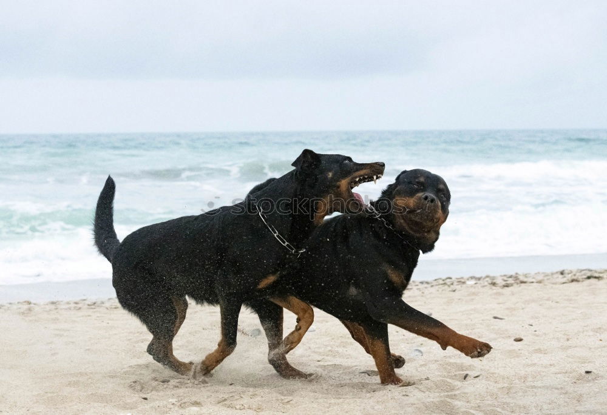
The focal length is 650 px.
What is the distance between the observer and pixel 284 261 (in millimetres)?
4129

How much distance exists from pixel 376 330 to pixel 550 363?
130 cm

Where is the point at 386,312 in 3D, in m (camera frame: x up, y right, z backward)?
(-0.65, 0.51, -4.02)

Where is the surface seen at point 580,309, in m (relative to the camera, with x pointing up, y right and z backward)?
(-0.96, 2.60, -6.12)

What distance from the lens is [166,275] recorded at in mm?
4570

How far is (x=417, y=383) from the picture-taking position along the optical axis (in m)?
4.34

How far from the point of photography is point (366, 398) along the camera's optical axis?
3.93m

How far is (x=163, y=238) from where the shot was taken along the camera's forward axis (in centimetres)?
459

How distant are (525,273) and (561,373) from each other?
4.22 meters

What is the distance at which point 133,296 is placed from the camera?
15.3ft

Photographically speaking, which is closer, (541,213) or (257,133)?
(541,213)

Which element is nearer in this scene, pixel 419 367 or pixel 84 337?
pixel 419 367

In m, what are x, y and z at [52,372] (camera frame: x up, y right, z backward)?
(-1.17, -1.78, -4.61)

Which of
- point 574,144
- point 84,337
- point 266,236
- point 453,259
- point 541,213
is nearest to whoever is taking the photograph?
point 266,236

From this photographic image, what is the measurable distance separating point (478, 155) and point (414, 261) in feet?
70.1

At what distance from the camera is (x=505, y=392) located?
4.00m

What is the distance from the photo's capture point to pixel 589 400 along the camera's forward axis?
3.73 metres

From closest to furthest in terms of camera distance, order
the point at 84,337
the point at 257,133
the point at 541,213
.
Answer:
the point at 84,337, the point at 541,213, the point at 257,133

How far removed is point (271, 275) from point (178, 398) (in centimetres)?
94

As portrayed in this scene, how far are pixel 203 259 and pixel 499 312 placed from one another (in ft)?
10.6

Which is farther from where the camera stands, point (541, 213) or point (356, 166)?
point (541, 213)

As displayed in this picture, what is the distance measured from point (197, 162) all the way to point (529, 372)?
58.4ft

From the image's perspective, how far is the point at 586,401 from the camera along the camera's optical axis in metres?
3.72
